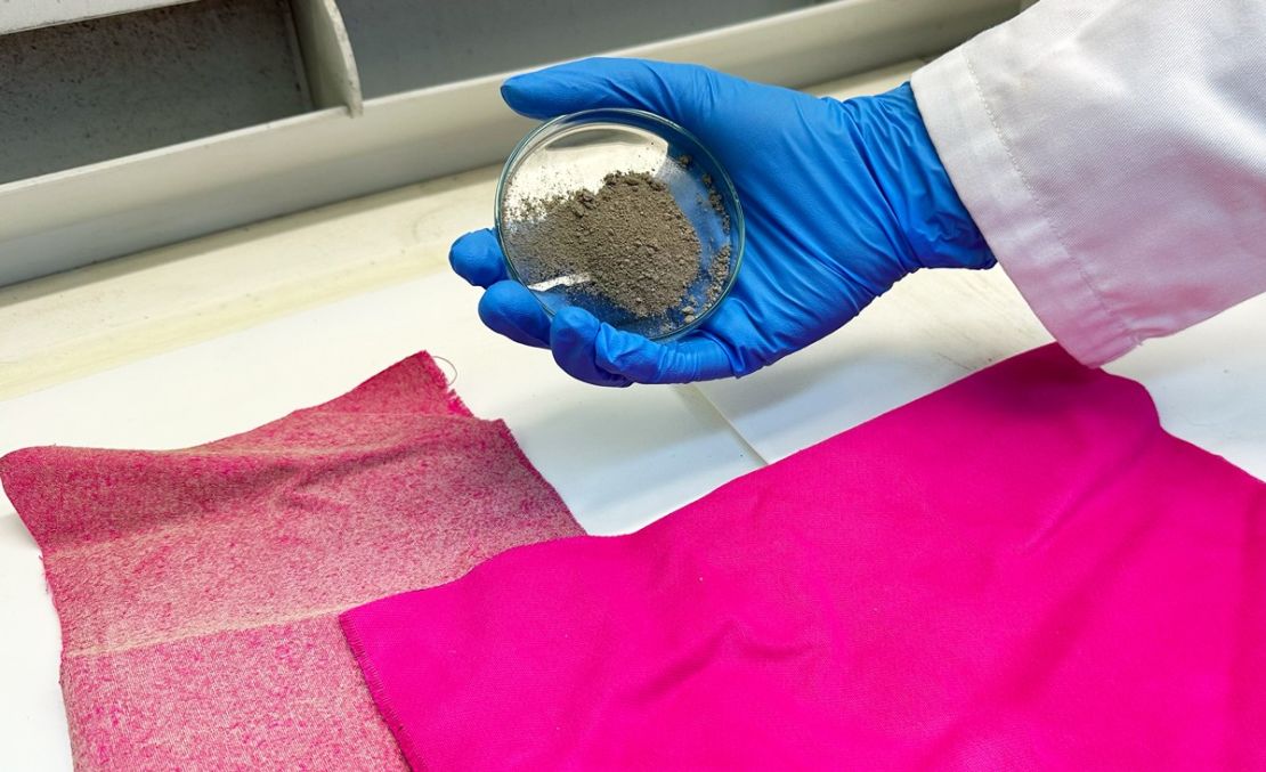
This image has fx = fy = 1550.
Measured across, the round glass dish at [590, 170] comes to 9.1 cm.
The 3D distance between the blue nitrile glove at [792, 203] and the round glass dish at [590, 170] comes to 8.0 cm.
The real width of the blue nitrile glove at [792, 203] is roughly 10.7 cm.
